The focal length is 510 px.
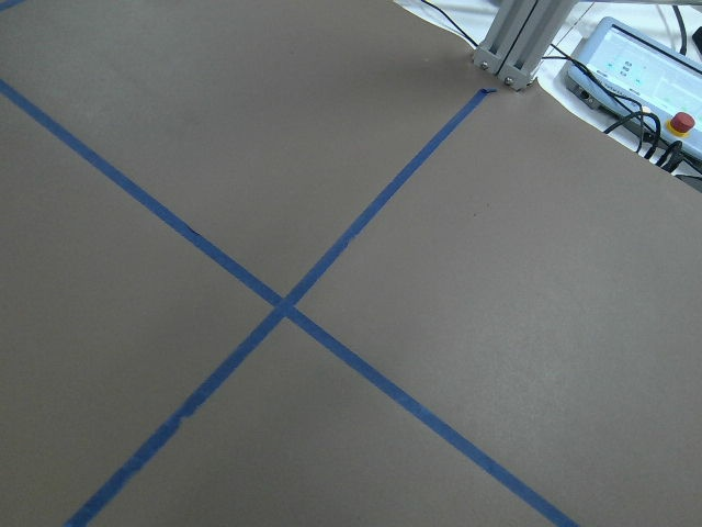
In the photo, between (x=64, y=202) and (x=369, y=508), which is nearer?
(x=369, y=508)

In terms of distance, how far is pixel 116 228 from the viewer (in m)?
0.381

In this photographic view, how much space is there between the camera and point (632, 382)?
0.404m

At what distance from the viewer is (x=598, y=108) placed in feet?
2.461

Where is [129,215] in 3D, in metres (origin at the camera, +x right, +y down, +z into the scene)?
(-0.170, -0.035, 0.389)

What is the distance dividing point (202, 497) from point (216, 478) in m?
0.013

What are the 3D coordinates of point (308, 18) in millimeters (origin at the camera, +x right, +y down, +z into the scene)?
(-48, -269, 560)

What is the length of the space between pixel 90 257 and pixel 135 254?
3.0cm

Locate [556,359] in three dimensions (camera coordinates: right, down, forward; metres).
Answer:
(0.161, 0.077, 0.401)

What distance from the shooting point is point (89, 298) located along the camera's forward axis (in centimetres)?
34.9

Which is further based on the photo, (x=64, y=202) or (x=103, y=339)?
(x=64, y=202)

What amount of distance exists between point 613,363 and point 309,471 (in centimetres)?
25.9

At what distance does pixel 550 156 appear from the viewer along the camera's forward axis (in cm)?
52.3

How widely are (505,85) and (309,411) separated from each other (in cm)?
42.2

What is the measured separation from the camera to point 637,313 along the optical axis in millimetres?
441

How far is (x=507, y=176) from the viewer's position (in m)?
0.495

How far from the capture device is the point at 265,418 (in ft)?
1.088

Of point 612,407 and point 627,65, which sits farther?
point 627,65

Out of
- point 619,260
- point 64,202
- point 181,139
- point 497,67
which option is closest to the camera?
point 64,202

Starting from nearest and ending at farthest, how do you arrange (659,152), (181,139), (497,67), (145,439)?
(145,439), (181,139), (497,67), (659,152)

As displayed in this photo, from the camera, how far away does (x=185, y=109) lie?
0.455m

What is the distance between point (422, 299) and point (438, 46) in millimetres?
331

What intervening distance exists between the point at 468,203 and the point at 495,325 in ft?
0.399
